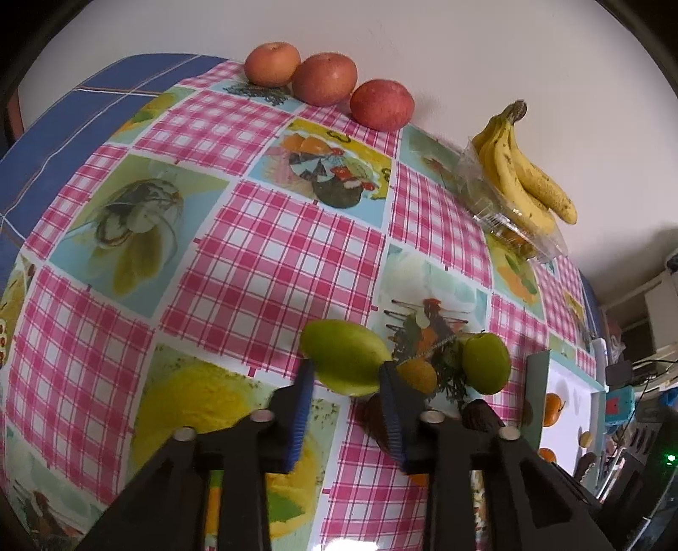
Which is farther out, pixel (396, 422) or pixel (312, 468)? pixel (312, 468)
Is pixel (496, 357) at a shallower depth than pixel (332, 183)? Yes
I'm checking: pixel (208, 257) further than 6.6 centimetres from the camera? Yes
